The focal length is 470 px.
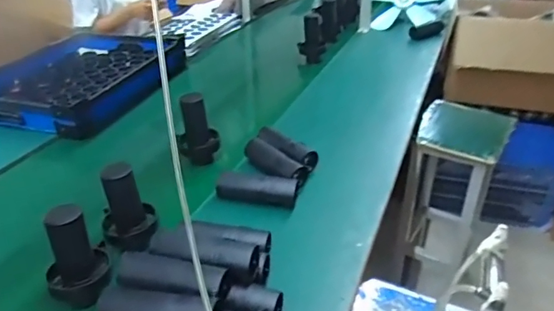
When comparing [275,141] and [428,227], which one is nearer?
[275,141]

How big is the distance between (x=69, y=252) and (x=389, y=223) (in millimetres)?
1058

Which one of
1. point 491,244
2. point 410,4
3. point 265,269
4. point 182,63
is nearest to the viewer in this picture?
point 491,244

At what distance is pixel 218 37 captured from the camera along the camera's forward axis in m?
2.055

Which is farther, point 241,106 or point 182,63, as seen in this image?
point 241,106

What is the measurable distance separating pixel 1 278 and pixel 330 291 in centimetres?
58.7

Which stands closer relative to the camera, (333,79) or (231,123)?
(333,79)

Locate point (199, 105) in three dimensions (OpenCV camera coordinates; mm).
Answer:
(-175, -113, 1057)

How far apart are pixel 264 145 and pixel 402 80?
869 mm

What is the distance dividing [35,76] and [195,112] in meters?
0.789

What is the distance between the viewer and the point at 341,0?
231.4 cm

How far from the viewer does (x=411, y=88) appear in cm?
168.4

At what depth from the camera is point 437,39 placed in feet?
6.473

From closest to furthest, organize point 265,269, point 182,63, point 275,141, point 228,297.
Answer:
point 228,297
point 265,269
point 275,141
point 182,63

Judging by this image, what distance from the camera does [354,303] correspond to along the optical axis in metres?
0.749

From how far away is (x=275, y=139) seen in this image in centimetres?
109.8

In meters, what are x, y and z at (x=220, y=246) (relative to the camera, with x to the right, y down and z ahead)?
(-0.087, 0.140, 0.718)

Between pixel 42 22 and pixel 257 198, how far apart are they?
190.1 cm

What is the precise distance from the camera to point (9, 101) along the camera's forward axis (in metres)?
1.351

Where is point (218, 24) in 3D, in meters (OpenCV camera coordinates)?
(-0.258, -0.577, 2.064)

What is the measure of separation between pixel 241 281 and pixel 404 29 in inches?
65.71

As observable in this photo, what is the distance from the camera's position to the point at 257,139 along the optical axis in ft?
3.615

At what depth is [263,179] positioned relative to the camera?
3.126 feet
